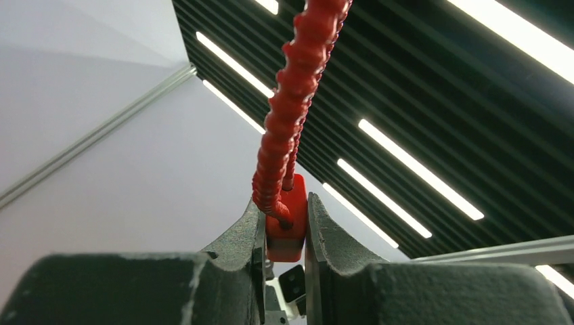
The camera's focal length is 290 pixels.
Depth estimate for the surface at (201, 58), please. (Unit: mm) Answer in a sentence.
The surface at (201, 58) lies at roughly 3655 mm from the camera.
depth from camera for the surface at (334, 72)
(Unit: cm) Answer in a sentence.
From the viewpoint of this photo, the surface at (334, 72) is 226.1 cm away.
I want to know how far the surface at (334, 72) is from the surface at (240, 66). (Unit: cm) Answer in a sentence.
The actual distance between the surface at (334, 72) and the surface at (240, 66) is close to 129.7 cm.
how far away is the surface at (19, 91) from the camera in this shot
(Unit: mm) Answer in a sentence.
The estimated depth of the surface at (19, 91) from the camera is 671 mm.
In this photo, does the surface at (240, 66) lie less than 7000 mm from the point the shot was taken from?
yes
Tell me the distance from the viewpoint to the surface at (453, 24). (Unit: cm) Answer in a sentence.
From the lens, the surface at (453, 24) is about 148.3 cm away.
